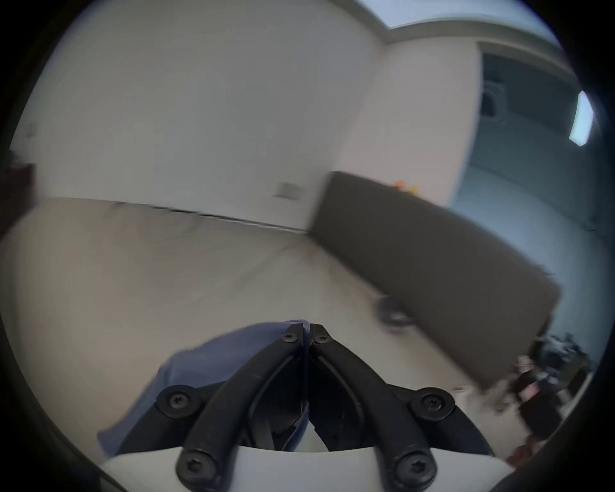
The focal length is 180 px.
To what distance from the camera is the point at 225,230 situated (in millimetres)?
914

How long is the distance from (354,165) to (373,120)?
35.4 cm

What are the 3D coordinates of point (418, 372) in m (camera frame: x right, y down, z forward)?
(0.356, 0.402, 0.422)

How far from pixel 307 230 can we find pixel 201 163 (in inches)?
33.31

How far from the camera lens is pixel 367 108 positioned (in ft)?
3.297

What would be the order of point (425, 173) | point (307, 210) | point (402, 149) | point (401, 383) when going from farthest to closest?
point (307, 210) → point (402, 149) → point (425, 173) → point (401, 383)

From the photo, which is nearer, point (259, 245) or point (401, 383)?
point (401, 383)

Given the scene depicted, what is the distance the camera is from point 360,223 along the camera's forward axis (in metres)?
0.951

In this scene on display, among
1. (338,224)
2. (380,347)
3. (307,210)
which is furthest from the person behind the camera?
(307,210)

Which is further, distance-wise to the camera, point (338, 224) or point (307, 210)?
point (307, 210)

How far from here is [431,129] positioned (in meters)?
0.665

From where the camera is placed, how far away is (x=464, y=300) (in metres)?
0.492

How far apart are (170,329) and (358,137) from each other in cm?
137.6

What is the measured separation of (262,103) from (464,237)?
118.3cm

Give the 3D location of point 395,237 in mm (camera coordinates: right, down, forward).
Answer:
(403, -44, 772)

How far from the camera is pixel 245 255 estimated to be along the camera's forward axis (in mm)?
755

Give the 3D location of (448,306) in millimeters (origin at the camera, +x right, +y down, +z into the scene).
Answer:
(543, 231, 543)

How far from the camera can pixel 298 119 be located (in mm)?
953

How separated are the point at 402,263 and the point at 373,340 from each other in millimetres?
374

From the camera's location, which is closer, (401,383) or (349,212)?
(401,383)

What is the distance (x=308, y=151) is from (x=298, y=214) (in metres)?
0.439

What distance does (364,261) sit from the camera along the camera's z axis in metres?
0.907

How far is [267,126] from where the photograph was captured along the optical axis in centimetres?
89.0
